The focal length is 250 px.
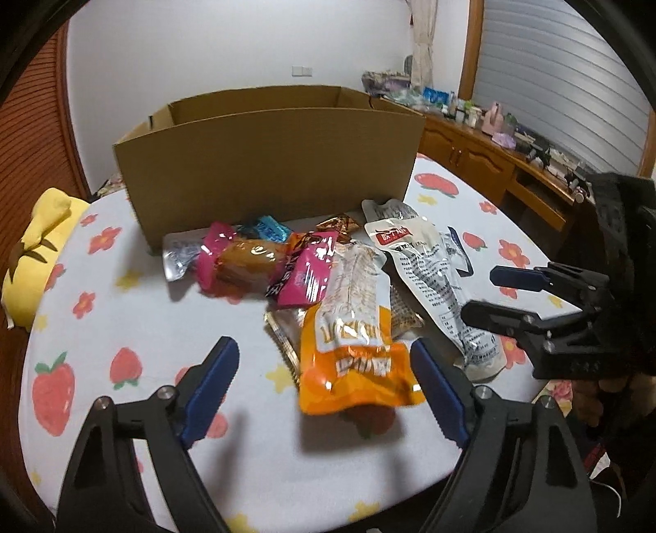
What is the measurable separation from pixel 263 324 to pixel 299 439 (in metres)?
0.09

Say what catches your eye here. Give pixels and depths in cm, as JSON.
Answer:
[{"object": "orange packet", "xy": [353, 361], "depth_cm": 11.5}, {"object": "open cardboard box", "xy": [267, 164], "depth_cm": 21.0}, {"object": "pink-wrapped snack", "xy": [242, 263], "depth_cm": 17.7}, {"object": "brown wrapper", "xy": [404, 316], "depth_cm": 16.7}]

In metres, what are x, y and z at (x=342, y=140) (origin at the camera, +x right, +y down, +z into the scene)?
(0.016, -0.125, 0.216)

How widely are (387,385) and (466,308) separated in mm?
65

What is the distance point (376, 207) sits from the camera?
27.4 centimetres

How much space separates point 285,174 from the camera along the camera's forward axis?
22.6cm

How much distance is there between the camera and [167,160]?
0.17 metres

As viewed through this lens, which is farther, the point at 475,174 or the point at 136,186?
the point at 475,174

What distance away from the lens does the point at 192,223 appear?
22.7 cm

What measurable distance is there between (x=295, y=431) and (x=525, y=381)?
0.19 metres

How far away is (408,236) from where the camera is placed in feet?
0.68

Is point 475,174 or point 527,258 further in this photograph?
point 475,174

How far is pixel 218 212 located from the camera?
230mm

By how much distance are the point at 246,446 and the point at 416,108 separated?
6.207 feet

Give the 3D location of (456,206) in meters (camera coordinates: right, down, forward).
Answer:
(0.192, -0.097, 0.328)

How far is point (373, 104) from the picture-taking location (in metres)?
0.26

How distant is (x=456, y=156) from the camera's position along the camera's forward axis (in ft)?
4.00

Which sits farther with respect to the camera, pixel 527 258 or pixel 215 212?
pixel 527 258
